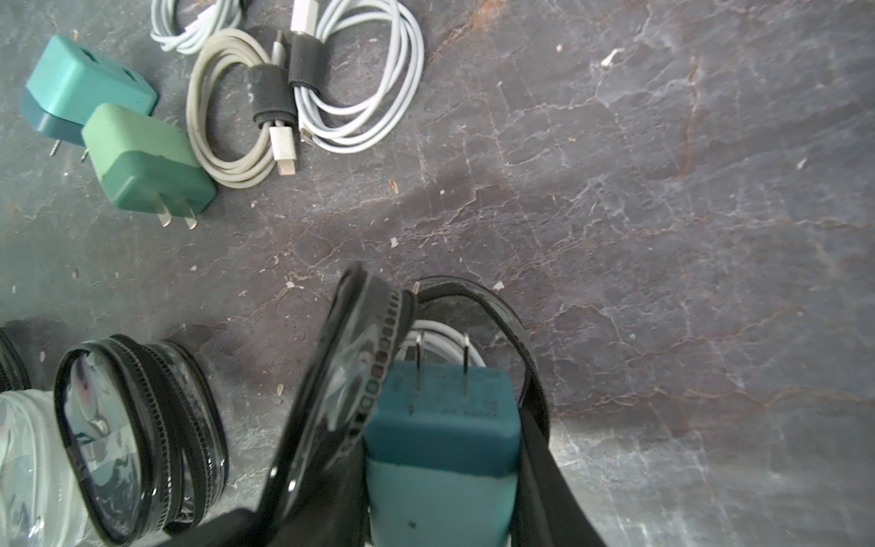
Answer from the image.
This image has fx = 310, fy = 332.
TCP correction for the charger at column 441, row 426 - Right by 0.002 m; up by 0.020 m.
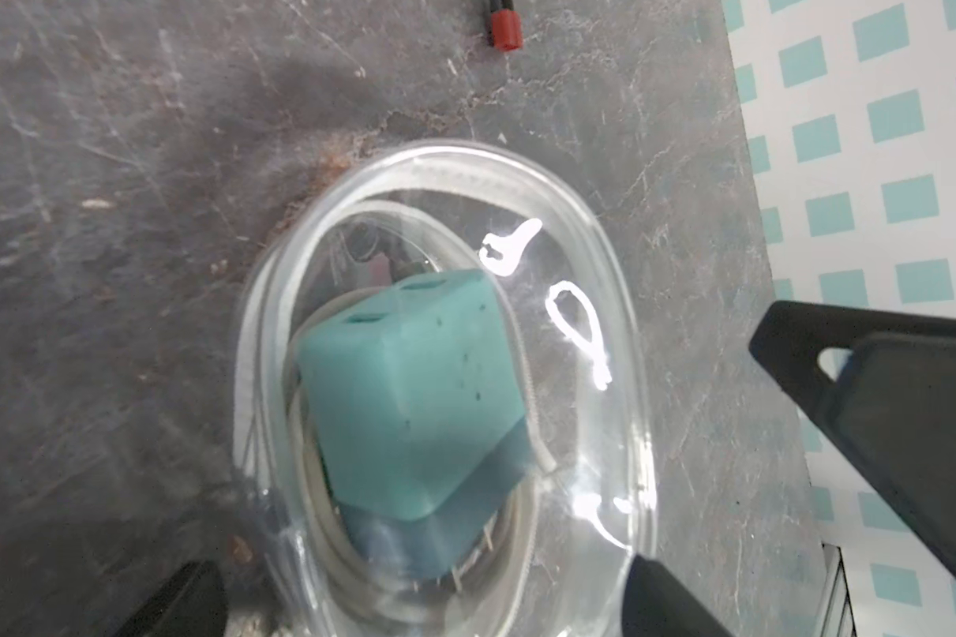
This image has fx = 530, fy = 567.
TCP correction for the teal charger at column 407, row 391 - Left by 0.002 m; up by 0.032 m.
